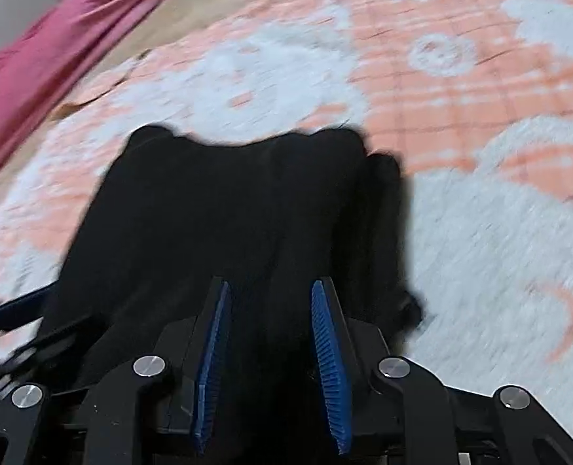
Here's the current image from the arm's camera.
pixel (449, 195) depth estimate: 22.1 cm
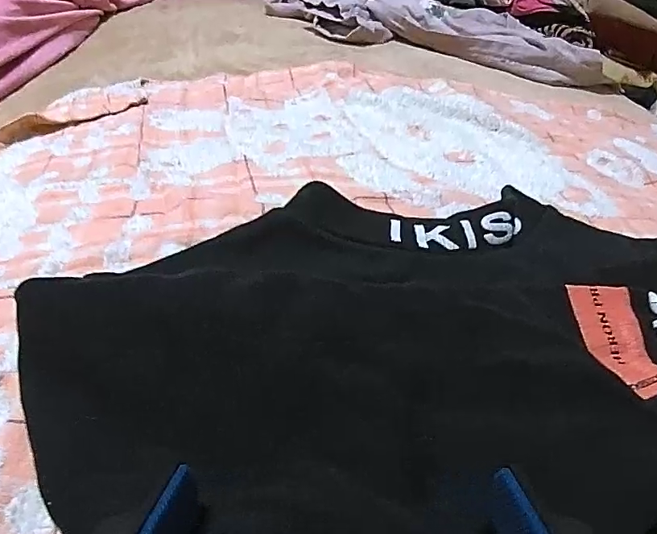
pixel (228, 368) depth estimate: 15.9 cm
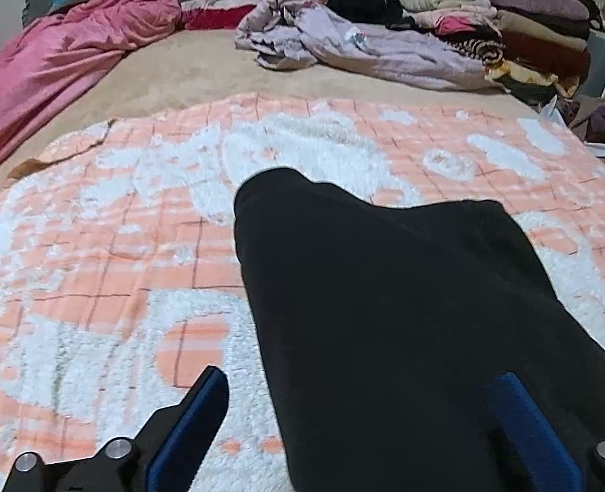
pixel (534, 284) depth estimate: 20.5 cm
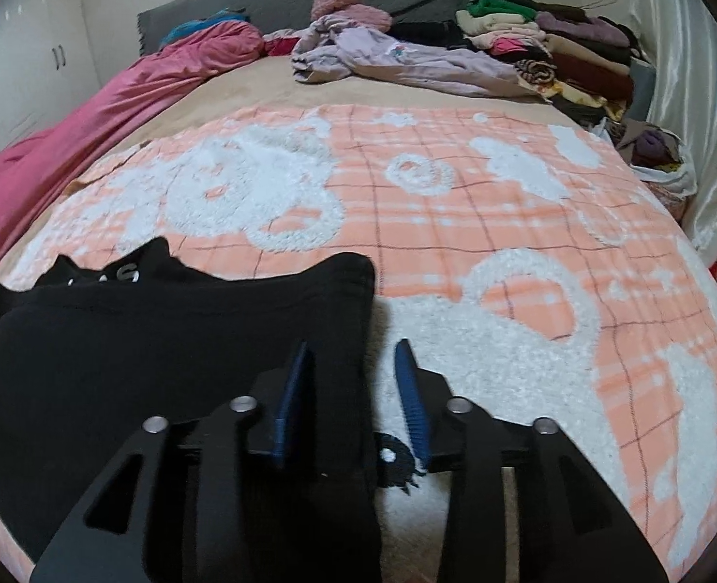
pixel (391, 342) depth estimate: 15.1 cm
